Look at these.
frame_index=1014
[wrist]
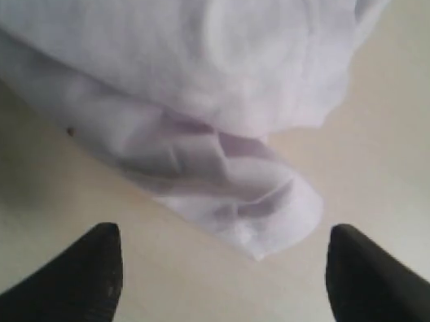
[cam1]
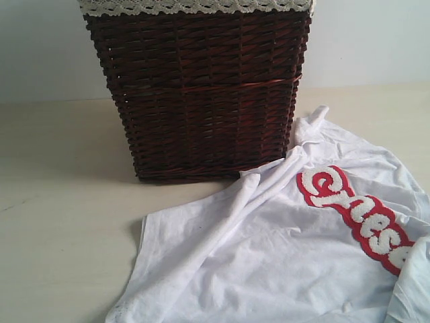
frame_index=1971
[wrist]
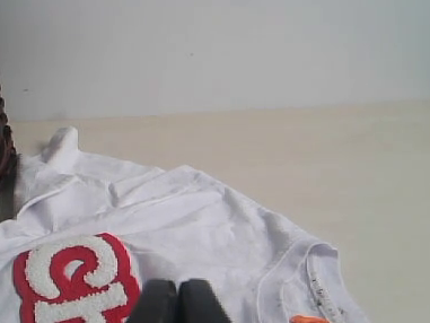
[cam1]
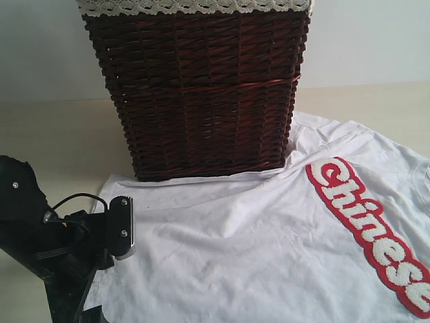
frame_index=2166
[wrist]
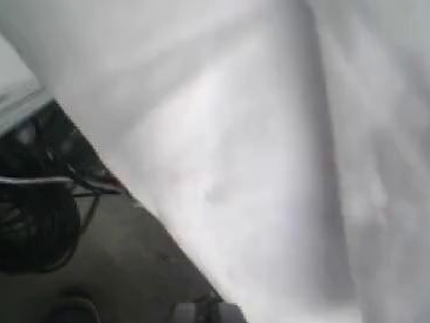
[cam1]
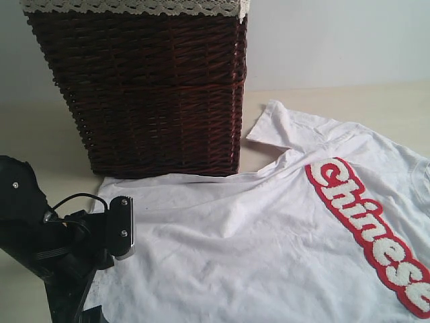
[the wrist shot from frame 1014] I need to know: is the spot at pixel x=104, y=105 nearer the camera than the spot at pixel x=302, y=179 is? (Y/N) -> Y
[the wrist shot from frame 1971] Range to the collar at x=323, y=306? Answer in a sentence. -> The distance between the lens and the collar at x=323, y=306 is 41.0 cm.
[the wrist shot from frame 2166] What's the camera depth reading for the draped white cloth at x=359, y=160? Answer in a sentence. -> The distance from the camera to the draped white cloth at x=359, y=160 is 14.6 cm.
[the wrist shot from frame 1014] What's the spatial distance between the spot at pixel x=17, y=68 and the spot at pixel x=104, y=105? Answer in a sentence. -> Measured in 3D, the distance from the spot at pixel x=17, y=68 to the spot at pixel x=104, y=105 is 2.7 cm.
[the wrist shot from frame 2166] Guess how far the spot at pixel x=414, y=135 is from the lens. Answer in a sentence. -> The estimated depth of the spot at pixel x=414, y=135 from the camera is 14.1 cm.
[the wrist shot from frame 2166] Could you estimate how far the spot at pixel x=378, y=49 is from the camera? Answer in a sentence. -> The spot at pixel x=378, y=49 is at a depth of 13.6 cm.
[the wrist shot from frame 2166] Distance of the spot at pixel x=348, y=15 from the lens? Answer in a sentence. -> The camera sees the spot at pixel x=348, y=15 at a depth of 13.5 cm.
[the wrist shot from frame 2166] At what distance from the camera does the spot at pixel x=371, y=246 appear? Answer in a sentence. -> The camera is separated from the spot at pixel x=371, y=246 by 15.3 cm.
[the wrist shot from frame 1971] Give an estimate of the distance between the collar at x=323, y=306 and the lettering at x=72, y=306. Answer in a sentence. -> Going straight from the collar at x=323, y=306 to the lettering at x=72, y=306 covers 18.0 cm.
